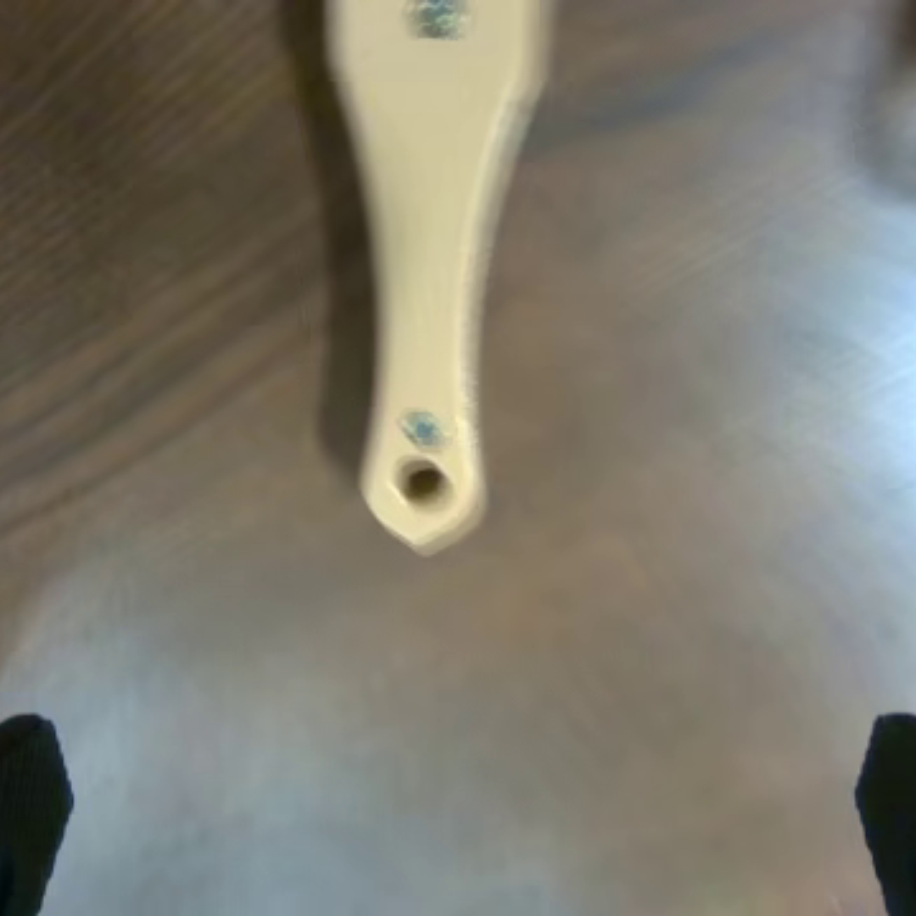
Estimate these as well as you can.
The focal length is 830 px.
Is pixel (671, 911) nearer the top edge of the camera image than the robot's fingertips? no
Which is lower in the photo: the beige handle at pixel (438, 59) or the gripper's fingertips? the gripper's fingertips
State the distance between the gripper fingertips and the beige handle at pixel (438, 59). 11.1 cm
